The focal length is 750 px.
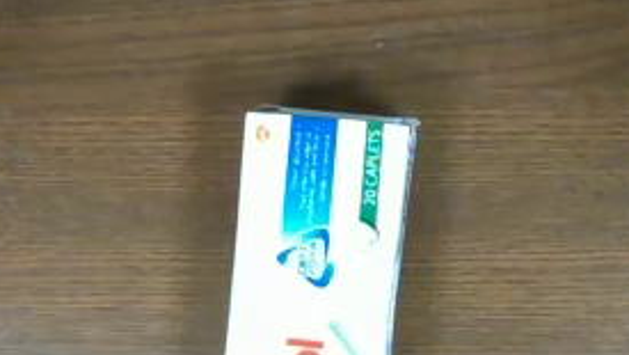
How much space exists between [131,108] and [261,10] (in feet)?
0.185

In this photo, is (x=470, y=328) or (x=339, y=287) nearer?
(x=339, y=287)

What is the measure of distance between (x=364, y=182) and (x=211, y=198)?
6.1 centimetres

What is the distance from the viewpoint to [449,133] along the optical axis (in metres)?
0.250

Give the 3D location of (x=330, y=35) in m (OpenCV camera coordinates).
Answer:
(0.006, -0.049, 0.253)

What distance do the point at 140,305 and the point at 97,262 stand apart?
0.021m

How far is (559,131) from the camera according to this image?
0.812ft

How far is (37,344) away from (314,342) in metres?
0.103

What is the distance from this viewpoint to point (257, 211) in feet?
0.735

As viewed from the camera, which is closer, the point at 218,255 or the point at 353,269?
the point at 353,269

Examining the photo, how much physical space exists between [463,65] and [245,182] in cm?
8.5

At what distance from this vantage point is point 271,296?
22.3 cm

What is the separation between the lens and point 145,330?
25.7 cm

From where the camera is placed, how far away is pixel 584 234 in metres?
0.247

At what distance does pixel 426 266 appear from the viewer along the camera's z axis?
0.251 meters

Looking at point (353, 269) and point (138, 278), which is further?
point (138, 278)

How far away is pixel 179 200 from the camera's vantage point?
0.842 ft

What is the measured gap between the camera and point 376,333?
0.222 m

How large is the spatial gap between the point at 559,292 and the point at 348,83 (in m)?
0.099

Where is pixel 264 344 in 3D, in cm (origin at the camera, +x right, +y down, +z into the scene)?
(-1.5, 5.0, 22.4)

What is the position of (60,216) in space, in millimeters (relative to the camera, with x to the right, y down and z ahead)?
(-88, 13, 259)
